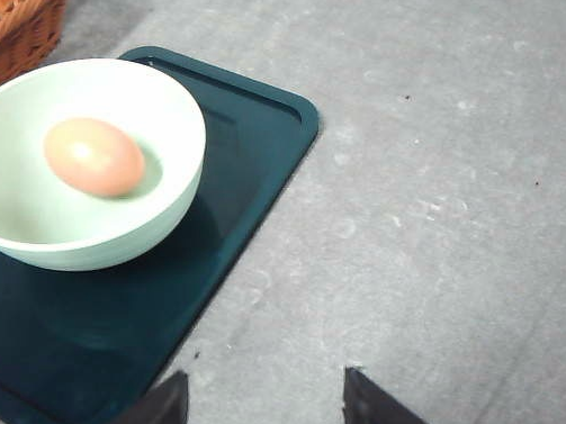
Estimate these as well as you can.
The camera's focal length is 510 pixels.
1. How far should the jaws open to grab the egg?
~6cm
2. Report the depth value at the egg.
~28cm
3. Depth to the bowl, please.
~28cm
